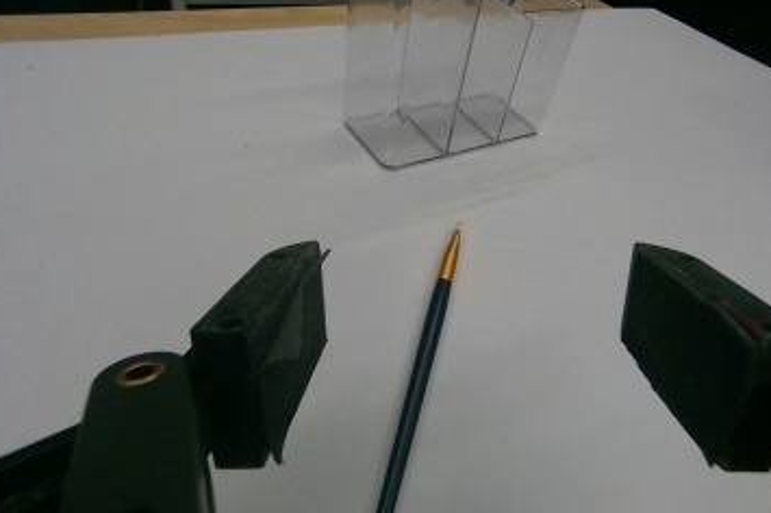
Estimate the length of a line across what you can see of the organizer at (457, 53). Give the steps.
Physical size: about 13.2 cm
Opposite edges: (346, 79), (557, 79)
Size in the image = 557 - 346 = 211 px
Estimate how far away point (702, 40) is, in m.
0.559
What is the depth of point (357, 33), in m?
0.251
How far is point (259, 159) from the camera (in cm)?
26.2
